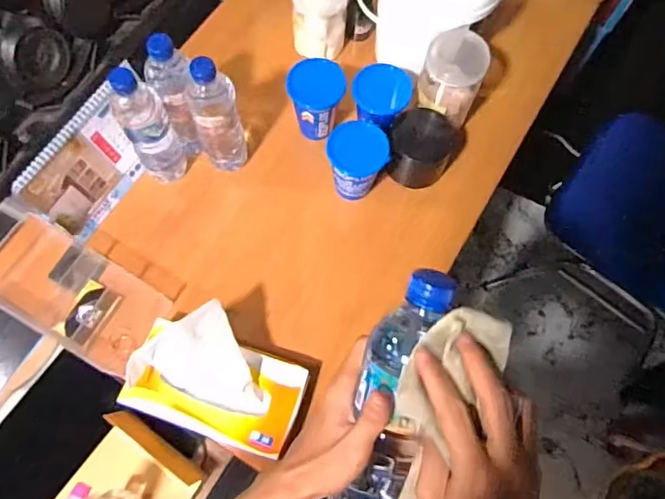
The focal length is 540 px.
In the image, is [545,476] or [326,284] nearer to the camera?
[326,284]

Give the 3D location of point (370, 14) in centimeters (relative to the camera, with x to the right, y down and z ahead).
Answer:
(6.5, -39.6, 91.0)

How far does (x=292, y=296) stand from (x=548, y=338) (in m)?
1.13

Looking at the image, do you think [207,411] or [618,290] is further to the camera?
[618,290]

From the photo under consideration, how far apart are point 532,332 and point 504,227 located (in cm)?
34.9

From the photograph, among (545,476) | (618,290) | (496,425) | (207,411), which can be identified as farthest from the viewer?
(545,476)

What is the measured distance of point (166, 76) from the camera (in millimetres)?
732

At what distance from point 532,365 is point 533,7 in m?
1.05

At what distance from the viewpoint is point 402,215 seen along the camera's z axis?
88.0cm

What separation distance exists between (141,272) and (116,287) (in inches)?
1.65

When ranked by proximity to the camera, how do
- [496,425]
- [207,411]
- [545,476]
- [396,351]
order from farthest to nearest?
[545,476] > [207,411] > [396,351] > [496,425]

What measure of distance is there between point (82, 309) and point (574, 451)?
1.41m

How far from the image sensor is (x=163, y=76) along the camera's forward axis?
731mm

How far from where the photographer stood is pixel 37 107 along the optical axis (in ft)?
2.88

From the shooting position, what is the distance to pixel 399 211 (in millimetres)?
882

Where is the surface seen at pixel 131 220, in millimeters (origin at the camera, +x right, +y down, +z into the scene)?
(-325, -47, 872)

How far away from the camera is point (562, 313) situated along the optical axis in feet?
5.46

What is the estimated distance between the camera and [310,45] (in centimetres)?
93.9

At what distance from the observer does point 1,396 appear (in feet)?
2.71

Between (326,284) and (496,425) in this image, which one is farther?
(326,284)

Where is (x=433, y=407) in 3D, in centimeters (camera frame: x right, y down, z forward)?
(6.1, 9.6, 32.8)

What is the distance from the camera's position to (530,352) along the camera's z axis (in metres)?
1.66

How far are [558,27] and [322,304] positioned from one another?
0.70 meters
